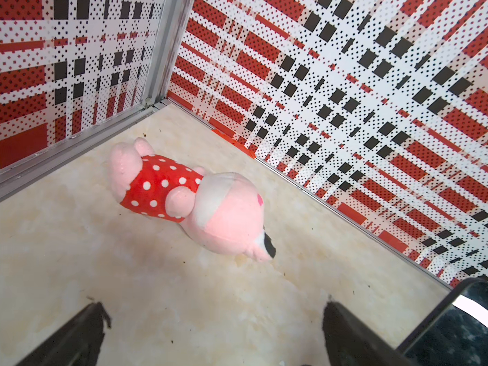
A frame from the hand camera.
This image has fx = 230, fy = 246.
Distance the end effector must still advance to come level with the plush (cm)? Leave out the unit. 14
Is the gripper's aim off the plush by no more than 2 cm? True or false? false
